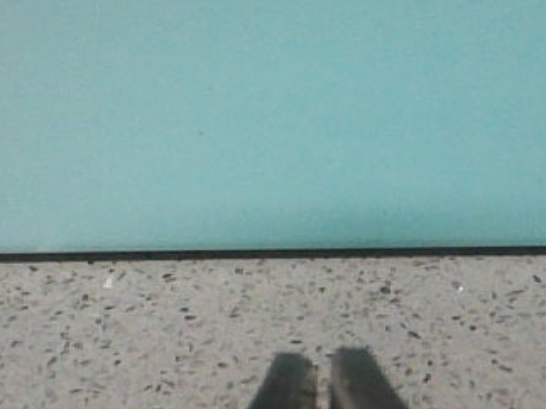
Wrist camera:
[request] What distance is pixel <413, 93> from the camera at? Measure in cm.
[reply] approximately 18.4 centimeters
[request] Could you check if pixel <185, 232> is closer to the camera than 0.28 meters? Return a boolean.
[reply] true
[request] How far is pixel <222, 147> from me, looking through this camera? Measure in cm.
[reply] approximately 19.5 centimeters
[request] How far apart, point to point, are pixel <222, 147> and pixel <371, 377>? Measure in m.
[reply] approximately 0.102 meters
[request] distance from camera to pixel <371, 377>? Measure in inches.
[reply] approximately 4.0 inches
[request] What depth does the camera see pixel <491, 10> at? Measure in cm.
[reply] approximately 17.0 centimeters
